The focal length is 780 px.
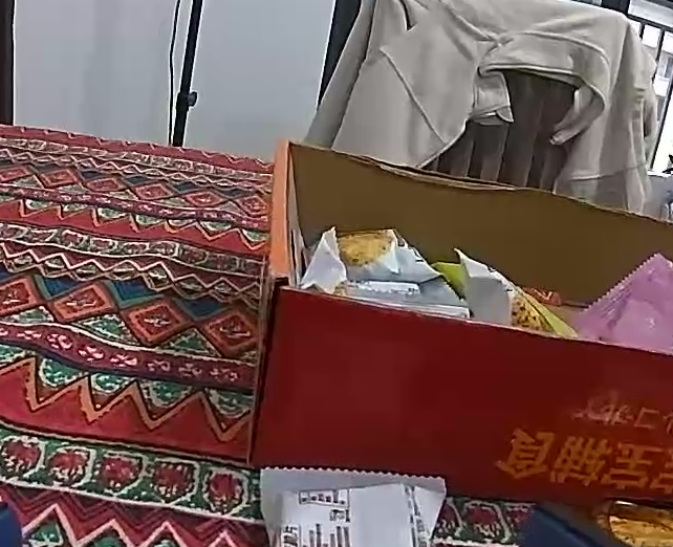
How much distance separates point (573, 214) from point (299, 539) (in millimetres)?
322

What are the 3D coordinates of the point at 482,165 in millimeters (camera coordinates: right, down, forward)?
(242, -180, 1276)

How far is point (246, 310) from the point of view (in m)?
0.391

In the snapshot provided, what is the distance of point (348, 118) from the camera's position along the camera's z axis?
123.2cm

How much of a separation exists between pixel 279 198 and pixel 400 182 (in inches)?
5.93

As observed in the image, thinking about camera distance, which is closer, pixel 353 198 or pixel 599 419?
pixel 599 419

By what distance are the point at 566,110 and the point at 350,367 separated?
1.095m

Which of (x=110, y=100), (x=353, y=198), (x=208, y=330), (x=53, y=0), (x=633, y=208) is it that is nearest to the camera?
(x=208, y=330)

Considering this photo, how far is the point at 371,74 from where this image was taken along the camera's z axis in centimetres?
121.7

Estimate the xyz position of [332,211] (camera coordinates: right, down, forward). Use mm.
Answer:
(-2, -37, 468)

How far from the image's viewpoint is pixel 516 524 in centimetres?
26.8

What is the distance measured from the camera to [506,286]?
0.964 ft

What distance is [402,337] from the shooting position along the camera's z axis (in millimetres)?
247

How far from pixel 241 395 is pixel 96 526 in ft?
0.334

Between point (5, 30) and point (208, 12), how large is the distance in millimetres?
753

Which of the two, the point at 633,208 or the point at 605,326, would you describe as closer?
the point at 605,326

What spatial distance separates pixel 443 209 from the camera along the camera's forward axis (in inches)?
18.53

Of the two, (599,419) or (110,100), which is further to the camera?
(110,100)

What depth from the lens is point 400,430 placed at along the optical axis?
0.261 meters

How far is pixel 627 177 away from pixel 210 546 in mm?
1136

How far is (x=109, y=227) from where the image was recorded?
1.536 ft

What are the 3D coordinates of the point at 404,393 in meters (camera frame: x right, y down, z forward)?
(0.022, 0.039, 0.255)

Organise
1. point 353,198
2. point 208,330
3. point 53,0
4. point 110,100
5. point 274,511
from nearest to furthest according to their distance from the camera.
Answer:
point 274,511
point 208,330
point 353,198
point 53,0
point 110,100
